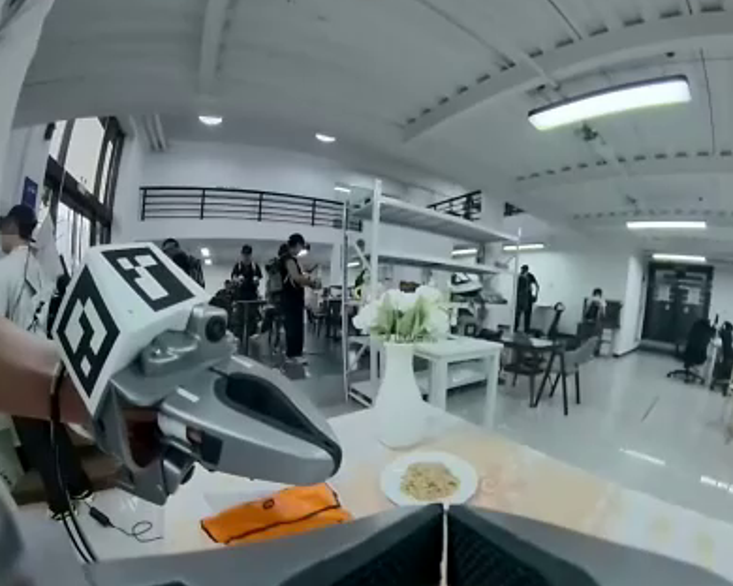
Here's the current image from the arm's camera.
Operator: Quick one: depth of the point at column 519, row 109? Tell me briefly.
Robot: The distance between the lens and the point at column 519, row 109 is 2.243 metres.
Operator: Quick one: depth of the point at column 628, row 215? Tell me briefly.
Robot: The distance between the lens and the point at column 628, row 215 is 3.478 metres.
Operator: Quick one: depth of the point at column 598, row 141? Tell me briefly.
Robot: The distance between the lens and the point at column 598, row 141 is 1.979 metres.
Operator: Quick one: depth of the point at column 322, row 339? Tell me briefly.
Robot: The distance between the lens and the point at column 322, row 339 is 4.450 metres.
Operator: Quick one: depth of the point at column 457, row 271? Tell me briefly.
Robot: The distance between the lens and the point at column 457, row 271 is 3.257 metres.
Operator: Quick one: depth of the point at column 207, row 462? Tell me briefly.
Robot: The distance between the lens and the point at column 207, row 462 is 0.138 metres.
